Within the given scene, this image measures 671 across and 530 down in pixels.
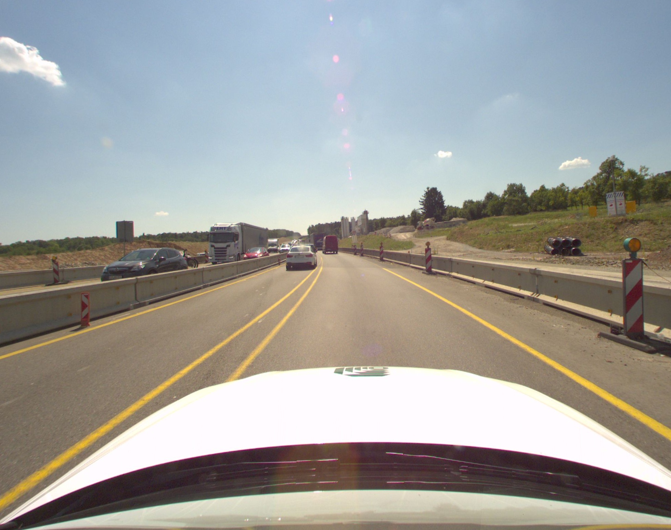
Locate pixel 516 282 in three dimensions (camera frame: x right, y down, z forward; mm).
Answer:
(4850, 459, 8609)

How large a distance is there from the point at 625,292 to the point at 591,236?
34241 millimetres

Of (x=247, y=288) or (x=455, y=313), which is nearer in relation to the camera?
(x=455, y=313)

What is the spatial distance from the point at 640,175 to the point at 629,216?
62987 millimetres

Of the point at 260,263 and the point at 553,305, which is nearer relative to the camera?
the point at 553,305

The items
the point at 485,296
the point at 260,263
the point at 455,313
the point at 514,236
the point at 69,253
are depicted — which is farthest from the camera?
the point at 69,253

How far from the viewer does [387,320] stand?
6.66 m

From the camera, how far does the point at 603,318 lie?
538 centimetres

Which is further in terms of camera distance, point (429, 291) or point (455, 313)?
point (429, 291)

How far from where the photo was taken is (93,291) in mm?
7606

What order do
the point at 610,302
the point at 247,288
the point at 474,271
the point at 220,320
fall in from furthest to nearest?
the point at 247,288
the point at 474,271
the point at 220,320
the point at 610,302

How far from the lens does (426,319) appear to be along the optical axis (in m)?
6.39

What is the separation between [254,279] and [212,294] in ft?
16.0

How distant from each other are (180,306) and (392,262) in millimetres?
16593

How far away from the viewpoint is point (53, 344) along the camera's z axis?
6099 millimetres

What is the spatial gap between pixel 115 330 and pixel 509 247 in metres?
40.7

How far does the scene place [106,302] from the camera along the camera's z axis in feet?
27.2

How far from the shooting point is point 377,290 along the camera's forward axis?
422 inches

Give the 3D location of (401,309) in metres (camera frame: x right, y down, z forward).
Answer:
(1.52, 0.98, 7.51)

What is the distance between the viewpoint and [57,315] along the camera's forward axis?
7.00 m

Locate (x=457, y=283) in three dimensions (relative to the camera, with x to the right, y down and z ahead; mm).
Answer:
(4334, 628, 11526)

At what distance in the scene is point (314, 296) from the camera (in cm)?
1006

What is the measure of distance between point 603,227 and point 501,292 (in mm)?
31375
